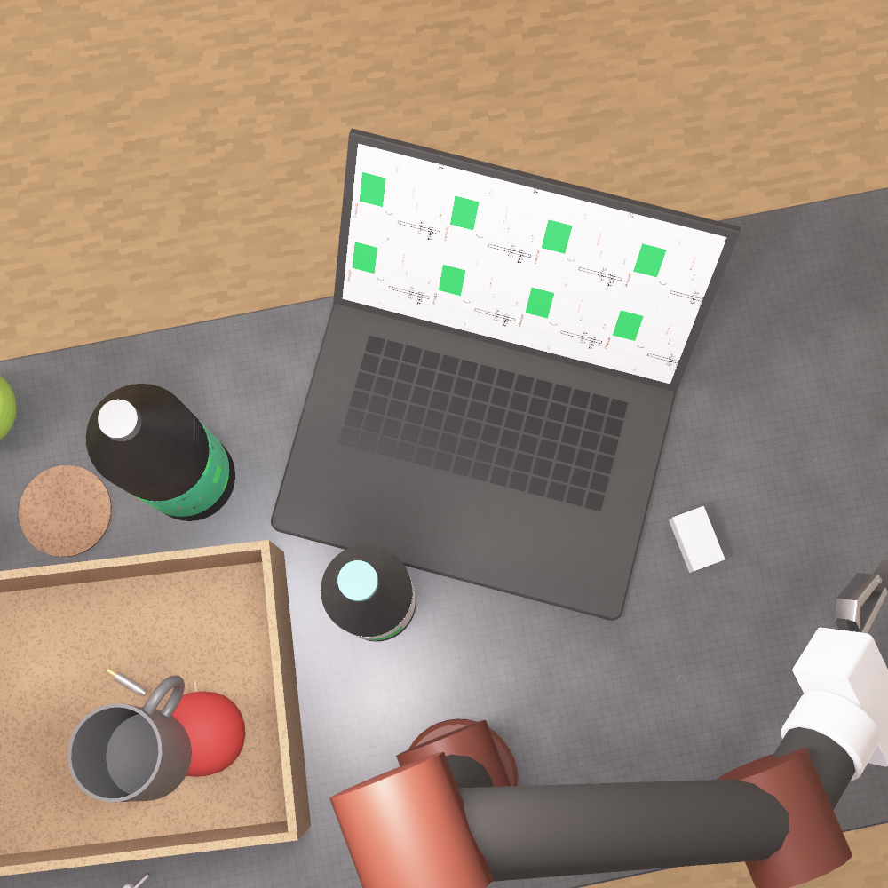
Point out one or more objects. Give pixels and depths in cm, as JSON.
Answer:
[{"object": "plug", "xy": [127, 682], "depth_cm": 133.5}, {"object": "laptop", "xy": [497, 373], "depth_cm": 138.4}]

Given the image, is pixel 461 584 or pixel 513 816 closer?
pixel 513 816

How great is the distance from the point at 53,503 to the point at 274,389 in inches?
9.50

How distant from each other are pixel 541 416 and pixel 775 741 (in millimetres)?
382

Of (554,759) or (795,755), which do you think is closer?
(795,755)

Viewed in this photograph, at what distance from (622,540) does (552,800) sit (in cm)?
40.9

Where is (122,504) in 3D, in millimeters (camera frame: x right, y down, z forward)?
(-314, 59, 1376)

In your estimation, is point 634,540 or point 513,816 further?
point 634,540

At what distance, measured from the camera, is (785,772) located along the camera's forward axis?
1.12 meters

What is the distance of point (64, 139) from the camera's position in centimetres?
239.7

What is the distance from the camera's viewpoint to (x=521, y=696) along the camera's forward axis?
1344 millimetres

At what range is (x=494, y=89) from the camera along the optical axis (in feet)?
7.91

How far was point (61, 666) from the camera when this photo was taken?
4.419ft

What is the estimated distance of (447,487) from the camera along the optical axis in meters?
1.37

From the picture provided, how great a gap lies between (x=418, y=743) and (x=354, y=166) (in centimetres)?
53.0

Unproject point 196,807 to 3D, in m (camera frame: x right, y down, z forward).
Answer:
(-0.233, 0.342, 1.325)

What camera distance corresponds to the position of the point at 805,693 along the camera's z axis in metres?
1.21

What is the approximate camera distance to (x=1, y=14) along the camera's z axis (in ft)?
7.99
